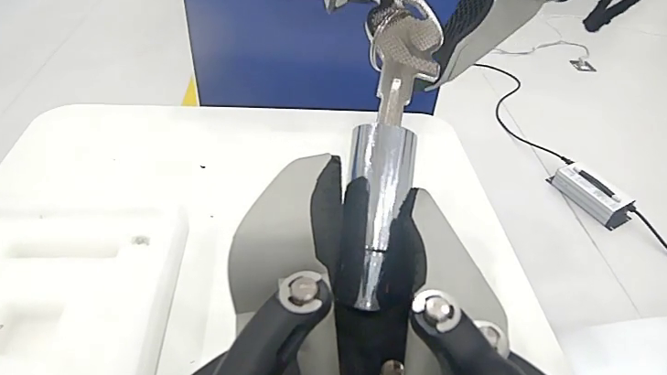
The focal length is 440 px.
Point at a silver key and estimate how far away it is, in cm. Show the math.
Pixel: (407, 30)
Edge pixels: (370, 59), (432, 54)
Apparent span = √((432 - 370)² + (59 - 54)²) = 62 px
Physical span ≈ 1.8 cm
Depth = focal length · physical span / apparent span = 440 · 1.8 / 62 = 12.8 cm
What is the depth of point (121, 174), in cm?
52.5
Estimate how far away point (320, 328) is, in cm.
8.6
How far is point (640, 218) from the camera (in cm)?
156.0
